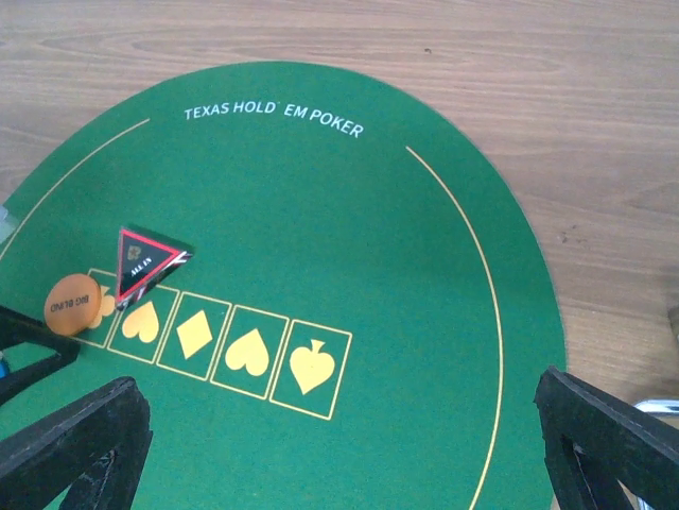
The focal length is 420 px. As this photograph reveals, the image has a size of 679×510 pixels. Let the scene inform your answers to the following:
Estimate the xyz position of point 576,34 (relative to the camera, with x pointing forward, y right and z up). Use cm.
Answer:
(31.0, 17.8, 16.7)

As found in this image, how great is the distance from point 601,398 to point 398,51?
328 millimetres

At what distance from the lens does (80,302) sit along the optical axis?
322 mm

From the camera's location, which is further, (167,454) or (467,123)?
(467,123)

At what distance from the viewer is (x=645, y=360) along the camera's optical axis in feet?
0.764

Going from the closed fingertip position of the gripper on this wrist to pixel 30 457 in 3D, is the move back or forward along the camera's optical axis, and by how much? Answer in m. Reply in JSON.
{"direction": "back", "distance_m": 0.034}

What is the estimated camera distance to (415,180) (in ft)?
0.977

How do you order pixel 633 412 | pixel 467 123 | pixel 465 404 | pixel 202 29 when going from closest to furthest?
pixel 633 412, pixel 465 404, pixel 467 123, pixel 202 29

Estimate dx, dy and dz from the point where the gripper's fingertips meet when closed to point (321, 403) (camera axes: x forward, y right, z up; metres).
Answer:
(0.166, -0.013, -0.060)

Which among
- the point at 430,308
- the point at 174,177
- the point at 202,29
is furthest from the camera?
the point at 202,29

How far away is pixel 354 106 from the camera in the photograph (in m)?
0.329

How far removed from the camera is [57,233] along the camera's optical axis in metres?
0.355

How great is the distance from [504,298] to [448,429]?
0.284 ft

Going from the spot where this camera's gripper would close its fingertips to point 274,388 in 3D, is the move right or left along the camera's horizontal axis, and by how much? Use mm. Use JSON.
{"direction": "left", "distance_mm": 44}

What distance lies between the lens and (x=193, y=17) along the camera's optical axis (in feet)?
1.342

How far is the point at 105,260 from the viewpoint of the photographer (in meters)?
0.334

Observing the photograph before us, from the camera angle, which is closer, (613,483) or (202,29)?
(613,483)

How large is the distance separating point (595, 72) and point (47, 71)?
51.4cm

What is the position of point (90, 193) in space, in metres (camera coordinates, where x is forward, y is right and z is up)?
(0.361, -0.220, 0.055)

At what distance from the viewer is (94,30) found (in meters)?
0.436

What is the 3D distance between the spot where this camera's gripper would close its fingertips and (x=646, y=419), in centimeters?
5.8

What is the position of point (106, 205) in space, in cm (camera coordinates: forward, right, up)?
(35.2, -20.1, 4.4)

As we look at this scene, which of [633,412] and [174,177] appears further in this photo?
[174,177]

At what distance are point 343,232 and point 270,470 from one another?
162 mm

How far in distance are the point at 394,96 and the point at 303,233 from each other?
13.0 centimetres

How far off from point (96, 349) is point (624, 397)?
35.3 cm

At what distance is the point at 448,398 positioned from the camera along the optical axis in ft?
0.810
